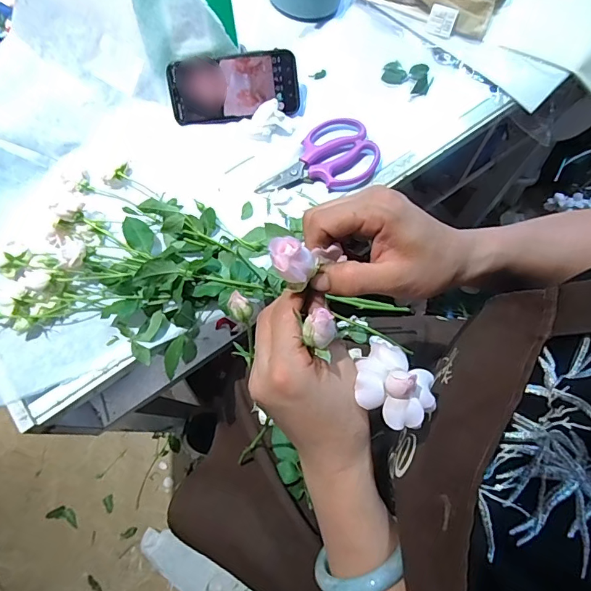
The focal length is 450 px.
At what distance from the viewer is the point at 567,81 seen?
595 mm

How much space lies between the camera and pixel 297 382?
25.1cm

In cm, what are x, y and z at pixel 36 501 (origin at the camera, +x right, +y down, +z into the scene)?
(-66.0, 52.6, 113.8)

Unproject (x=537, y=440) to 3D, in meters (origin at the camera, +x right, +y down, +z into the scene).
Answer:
(0.119, 0.071, 0.220)

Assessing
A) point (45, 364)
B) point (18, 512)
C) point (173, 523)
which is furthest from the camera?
point (18, 512)

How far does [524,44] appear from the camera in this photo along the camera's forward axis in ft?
2.183

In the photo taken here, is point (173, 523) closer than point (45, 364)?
No

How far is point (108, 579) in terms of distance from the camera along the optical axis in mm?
1085

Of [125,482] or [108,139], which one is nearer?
[108,139]

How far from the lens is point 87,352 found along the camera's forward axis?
0.489 m

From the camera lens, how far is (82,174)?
54.6cm

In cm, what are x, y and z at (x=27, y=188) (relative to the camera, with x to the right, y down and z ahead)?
(-33.0, -13.2, 54.9)

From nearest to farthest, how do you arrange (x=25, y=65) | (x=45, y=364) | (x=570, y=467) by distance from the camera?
(x=570, y=467) < (x=45, y=364) < (x=25, y=65)

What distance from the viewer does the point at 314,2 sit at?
599 mm

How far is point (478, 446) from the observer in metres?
0.237

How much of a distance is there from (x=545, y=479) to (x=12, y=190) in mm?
606

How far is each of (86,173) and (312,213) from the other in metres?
0.395

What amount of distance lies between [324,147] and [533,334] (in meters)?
0.381

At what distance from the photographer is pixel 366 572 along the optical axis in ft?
0.901

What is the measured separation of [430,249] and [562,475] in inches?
5.31

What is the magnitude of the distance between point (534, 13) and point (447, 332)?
0.508m

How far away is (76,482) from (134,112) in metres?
0.986
